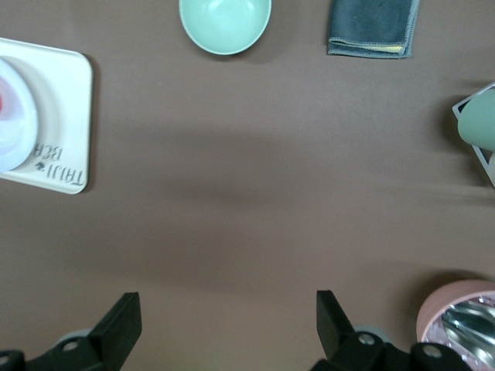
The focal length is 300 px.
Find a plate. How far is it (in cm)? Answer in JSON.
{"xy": [18, 107], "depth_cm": 57.0}
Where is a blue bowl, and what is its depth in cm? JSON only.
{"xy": [224, 27], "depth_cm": 47.5}
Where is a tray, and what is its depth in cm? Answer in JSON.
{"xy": [57, 75], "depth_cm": 54.3}
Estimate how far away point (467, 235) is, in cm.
49.9
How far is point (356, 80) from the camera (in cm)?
47.1
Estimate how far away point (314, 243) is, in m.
0.54
